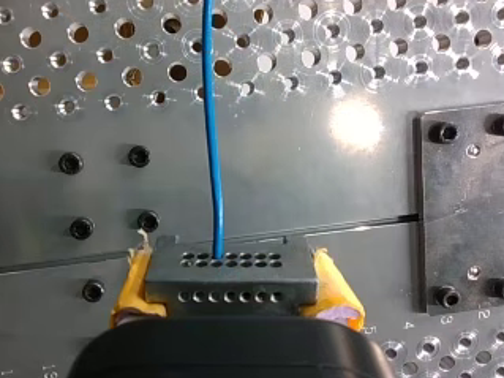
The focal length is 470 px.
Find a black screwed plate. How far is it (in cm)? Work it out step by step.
Pixel: (468, 207)
Opposite edges: (467, 107), (474, 308)
Size in the image = √((474 − 467)² + (308 − 107)²) = 201 px
Real size ≈ 9.9 cm
Distance = focal length × real size ÷ size in the image = 470 × 9.9 ÷ 201 = 23.1 cm
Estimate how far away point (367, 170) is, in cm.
22.6
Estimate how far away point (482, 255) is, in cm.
23.4
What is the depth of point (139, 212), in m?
0.221
